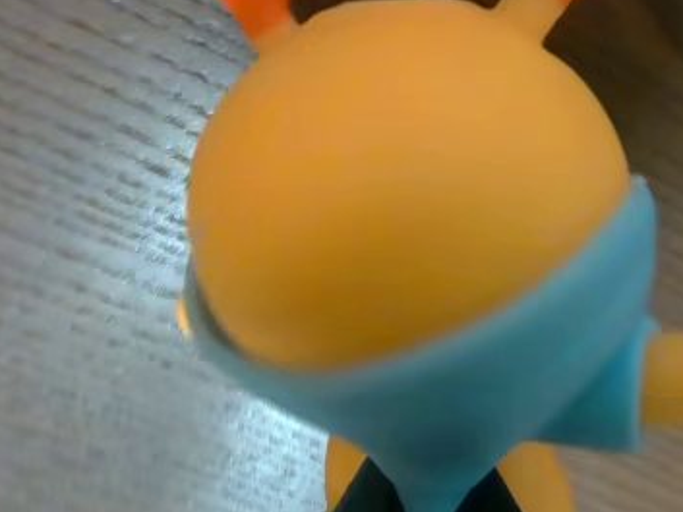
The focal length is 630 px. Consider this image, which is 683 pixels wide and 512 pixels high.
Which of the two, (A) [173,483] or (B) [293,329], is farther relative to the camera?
(A) [173,483]

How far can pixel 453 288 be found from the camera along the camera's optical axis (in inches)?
2.45

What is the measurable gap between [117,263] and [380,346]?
0.066m

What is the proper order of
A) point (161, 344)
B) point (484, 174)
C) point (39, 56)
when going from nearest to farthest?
1. point (484, 174)
2. point (39, 56)
3. point (161, 344)

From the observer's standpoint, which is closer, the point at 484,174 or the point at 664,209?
the point at 484,174

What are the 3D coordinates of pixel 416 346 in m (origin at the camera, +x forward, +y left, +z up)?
(0.063, -0.008, -0.009)

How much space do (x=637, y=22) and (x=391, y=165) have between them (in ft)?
0.182

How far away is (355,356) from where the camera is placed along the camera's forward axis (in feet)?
0.212

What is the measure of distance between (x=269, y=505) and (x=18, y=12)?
0.343 ft

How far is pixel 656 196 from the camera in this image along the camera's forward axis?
10.3 cm

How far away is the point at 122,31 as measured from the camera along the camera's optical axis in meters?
0.096

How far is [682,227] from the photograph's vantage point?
0.105 metres

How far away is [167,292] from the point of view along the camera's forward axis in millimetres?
116

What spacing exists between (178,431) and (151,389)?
0.011 meters

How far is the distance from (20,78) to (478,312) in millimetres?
80

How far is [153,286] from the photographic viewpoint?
116 millimetres

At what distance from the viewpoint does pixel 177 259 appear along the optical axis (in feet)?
0.372

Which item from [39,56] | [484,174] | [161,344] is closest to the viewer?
[484,174]

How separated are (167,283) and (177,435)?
0.035m

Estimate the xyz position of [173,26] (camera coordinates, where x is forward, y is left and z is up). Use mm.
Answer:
(95, 24, 34)

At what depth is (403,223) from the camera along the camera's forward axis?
0.205 feet

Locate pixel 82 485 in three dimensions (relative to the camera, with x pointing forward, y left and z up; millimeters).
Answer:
(139, 54, -48)

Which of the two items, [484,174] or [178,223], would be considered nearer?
[484,174]
